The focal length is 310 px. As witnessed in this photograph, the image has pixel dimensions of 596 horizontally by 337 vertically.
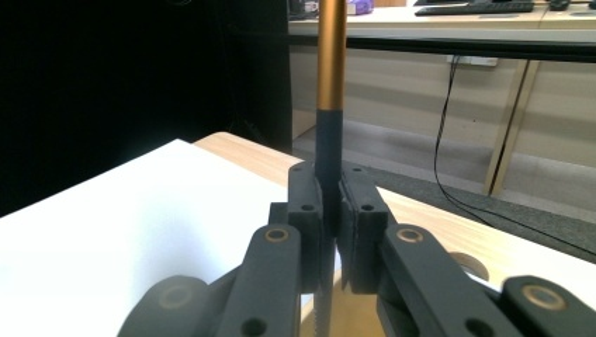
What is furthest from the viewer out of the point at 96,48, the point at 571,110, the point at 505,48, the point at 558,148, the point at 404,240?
the point at 558,148

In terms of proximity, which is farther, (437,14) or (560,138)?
(437,14)

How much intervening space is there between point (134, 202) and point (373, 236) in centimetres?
45.6

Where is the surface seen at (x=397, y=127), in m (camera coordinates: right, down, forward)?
(0.483, -0.197, 1.479)

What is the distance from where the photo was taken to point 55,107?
0.812 metres

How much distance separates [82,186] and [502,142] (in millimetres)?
1390

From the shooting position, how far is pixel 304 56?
5.370ft

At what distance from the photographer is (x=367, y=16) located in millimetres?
1479

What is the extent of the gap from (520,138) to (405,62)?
0.544 m

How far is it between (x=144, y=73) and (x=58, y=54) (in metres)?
0.229

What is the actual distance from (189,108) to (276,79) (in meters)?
0.383

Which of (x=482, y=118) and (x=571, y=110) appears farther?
(x=482, y=118)

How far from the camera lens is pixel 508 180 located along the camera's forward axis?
1.404 meters

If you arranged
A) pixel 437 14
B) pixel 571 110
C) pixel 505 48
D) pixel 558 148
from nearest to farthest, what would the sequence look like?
pixel 505 48
pixel 571 110
pixel 558 148
pixel 437 14

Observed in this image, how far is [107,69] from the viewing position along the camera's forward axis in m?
0.888

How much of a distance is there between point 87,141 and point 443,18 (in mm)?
1323

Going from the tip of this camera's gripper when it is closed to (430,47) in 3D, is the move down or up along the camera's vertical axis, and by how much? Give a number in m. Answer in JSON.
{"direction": "up", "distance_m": 0.355}

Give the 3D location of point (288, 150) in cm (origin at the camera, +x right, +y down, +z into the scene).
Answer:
(-4.3, -8.2, 151.6)

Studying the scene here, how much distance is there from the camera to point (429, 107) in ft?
4.366

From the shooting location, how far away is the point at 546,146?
114.2 centimetres

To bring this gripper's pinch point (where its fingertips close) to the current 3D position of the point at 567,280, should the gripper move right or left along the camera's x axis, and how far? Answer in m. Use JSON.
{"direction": "right", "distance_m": 0.256}

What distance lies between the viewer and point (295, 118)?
2.007 m

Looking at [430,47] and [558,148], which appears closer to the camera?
[430,47]

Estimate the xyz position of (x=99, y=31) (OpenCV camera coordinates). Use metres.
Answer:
(-0.554, -0.380, 0.845)

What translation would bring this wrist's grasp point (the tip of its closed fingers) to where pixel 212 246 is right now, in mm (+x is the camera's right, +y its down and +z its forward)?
(-108, 86, 247)

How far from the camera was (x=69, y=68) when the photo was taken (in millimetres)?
813

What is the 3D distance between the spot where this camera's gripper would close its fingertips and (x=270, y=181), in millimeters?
355
